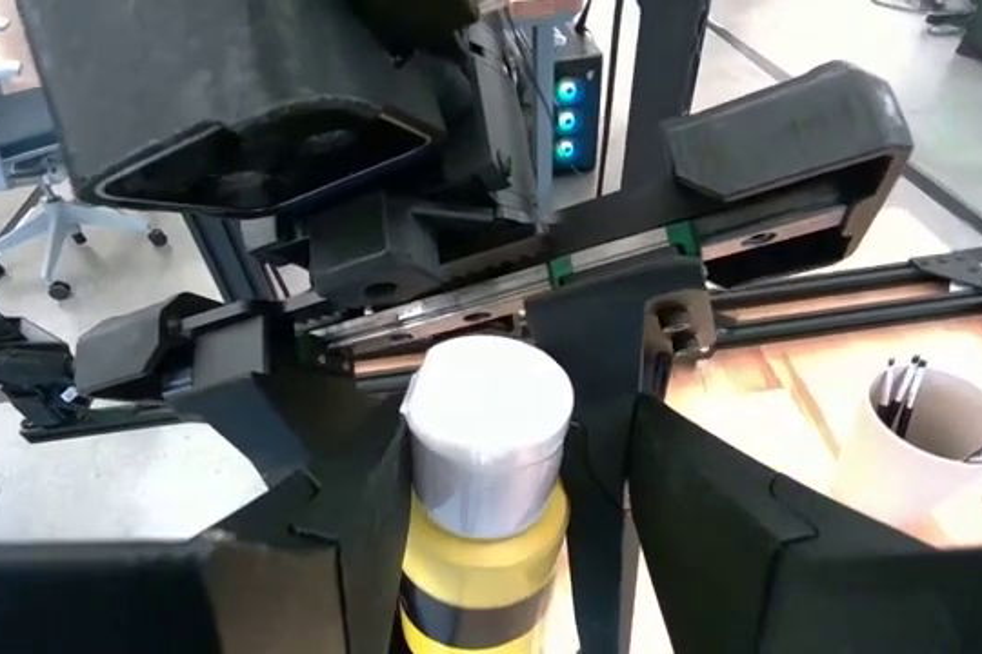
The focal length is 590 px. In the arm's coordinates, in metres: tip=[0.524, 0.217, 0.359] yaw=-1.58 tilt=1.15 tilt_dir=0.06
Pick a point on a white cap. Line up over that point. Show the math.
White cap: at (488, 407)
Where the gripper would land: (523, 424)
Error right in the image ≈ -0.004 m
Error up in the image ≈ -0.010 m, ignoring height (the point only appears above the landing spot because of the viewpoint)
Image right, in the arm's axes = (cos(yaw), sin(yaw)) = (cos(-1.58), sin(-1.58)) = (-0.009, -1.000)
Image up, in the arm's axes = (-sin(yaw), cos(yaw)) = (1.000, -0.009)
Move = error right × image right + error up × image up = -0.004 × (-0.009, -1.000) + (-0.010) × (1.000, -0.009) = (-0.010, 0.004) m
Goal = tip + move = (0.524, 0.217) + (-0.010, 0.004) = (0.514, 0.221) m
Distance to move = √((-0.010)² + 0.004²) = 0.011 m
Lined up to begin with (within 0.02 m)? 0.011 < 0.02, so yes
